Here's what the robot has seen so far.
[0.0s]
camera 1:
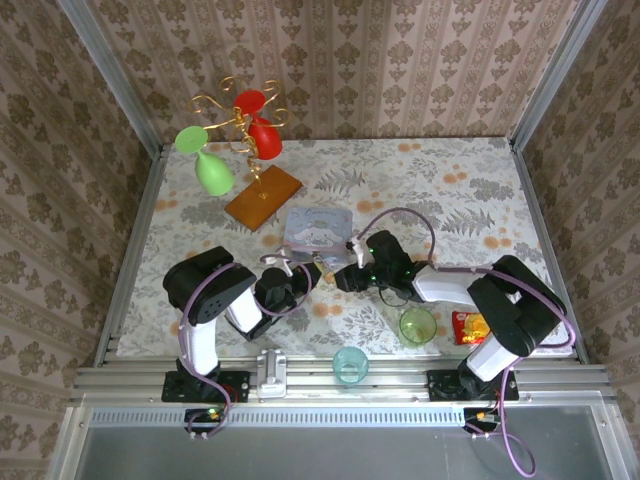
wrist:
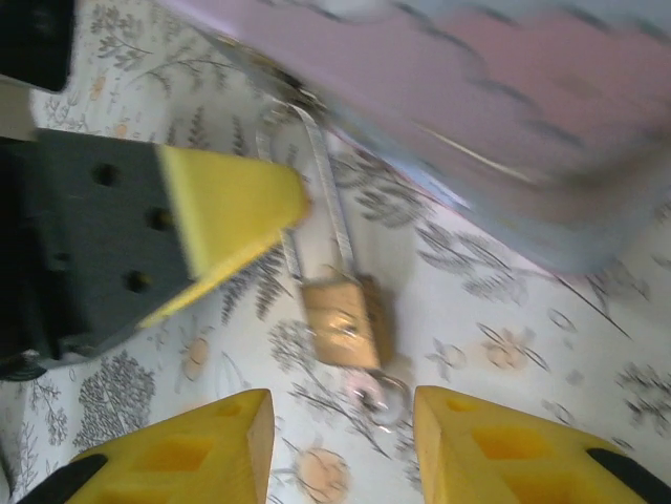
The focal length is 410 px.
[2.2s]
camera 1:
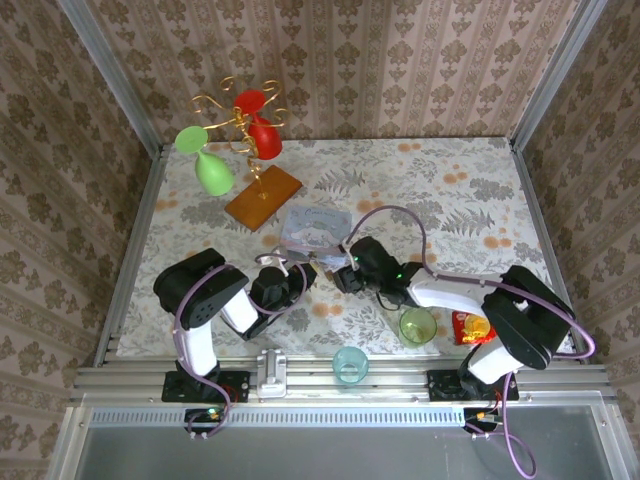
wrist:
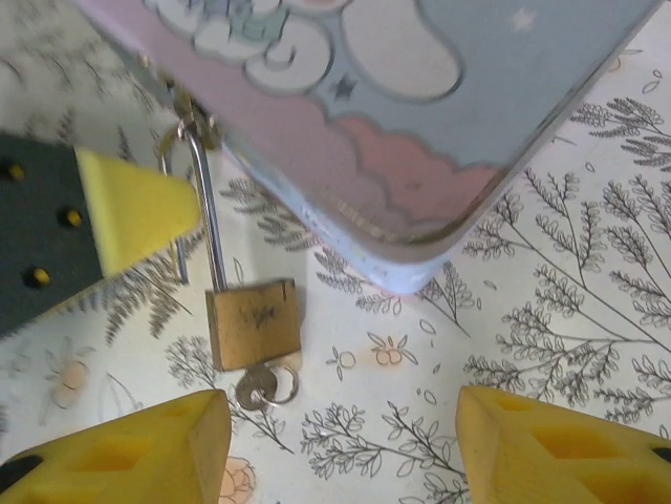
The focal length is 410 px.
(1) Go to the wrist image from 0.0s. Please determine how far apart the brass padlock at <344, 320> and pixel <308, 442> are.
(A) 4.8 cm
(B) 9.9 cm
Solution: A
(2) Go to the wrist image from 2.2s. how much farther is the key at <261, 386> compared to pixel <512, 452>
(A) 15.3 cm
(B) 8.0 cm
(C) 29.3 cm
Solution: B
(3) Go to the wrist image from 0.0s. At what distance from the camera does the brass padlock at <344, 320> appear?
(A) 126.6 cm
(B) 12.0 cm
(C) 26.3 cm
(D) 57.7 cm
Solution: B
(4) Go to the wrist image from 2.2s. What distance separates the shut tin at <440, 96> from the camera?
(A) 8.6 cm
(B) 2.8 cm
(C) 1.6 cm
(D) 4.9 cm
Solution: A
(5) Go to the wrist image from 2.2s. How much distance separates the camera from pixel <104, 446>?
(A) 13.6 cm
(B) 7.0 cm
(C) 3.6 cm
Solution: B
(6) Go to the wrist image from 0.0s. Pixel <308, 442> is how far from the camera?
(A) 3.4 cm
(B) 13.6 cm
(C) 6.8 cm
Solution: B
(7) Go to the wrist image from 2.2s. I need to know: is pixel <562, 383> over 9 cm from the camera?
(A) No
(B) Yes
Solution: B
